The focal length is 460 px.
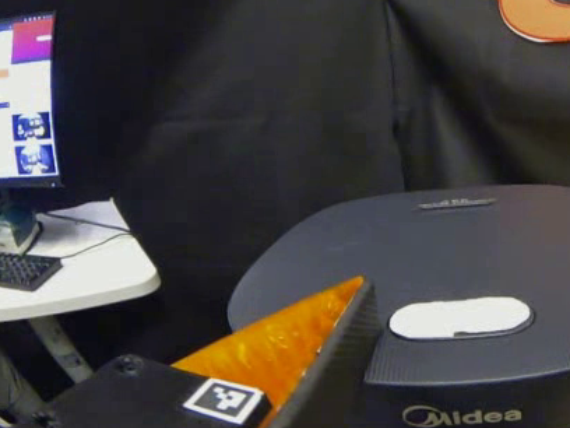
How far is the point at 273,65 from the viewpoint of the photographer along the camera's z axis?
35.20 inches

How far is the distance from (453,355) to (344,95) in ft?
2.88

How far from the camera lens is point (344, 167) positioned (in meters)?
0.99

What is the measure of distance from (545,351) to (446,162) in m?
0.81

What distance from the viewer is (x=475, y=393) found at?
12.3 centimetres

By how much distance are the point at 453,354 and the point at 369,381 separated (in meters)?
0.03

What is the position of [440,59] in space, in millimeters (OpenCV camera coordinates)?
(301, -349, 792)

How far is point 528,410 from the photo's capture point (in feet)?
0.41

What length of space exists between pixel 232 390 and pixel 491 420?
0.301ft

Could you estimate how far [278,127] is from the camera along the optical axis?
94.2 cm

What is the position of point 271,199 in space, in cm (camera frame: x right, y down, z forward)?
(-2.9, -3.5, 99.4)

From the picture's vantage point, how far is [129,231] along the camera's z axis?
0.82m

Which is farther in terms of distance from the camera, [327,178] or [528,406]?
[327,178]

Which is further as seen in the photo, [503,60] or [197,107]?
[197,107]

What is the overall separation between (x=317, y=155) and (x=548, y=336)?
866 millimetres

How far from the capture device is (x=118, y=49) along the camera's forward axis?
2.709 feet

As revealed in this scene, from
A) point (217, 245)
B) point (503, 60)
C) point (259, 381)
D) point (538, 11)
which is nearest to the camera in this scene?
point (259, 381)

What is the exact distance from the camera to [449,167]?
86.7 cm

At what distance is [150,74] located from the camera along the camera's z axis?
86.7cm

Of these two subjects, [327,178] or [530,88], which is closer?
[530,88]

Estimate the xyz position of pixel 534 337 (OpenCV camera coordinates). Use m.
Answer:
(0.078, 0.053, 0.131)

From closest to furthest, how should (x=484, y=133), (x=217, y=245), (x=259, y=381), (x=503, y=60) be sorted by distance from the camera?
(x=259, y=381)
(x=503, y=60)
(x=484, y=133)
(x=217, y=245)
